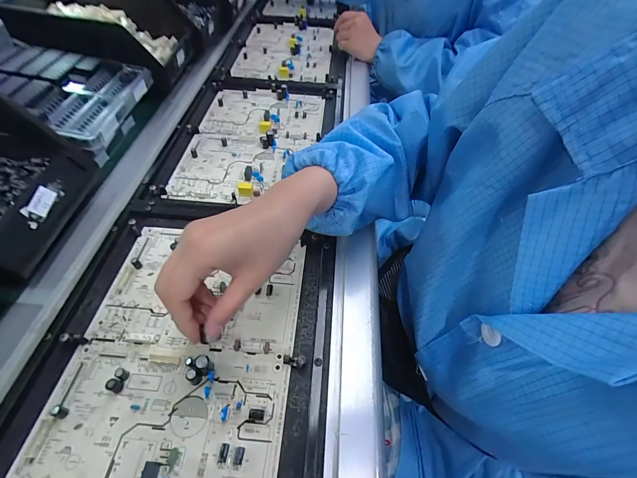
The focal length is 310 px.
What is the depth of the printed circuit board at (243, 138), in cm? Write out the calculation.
Endpoints: (166, 196), (324, 100)
Physical size ≈ 29.6 cm
Apparent size = sqrt((324 - 166)^2 + (196 - 100)^2) = 185 px
Depth = focal length * physical size / apparent size = 310 * 29.6 / 185 = 49.6 cm
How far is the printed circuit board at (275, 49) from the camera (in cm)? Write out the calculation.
Endpoints: (241, 49), (331, 57)
Physical size ≈ 20.8 cm
Apparent size = sqrt((331 - 241)^2 + (57 - 49)^2) = 90 px
Depth = focal length * physical size / apparent size = 310 * 20.8 / 90 = 71.6 cm
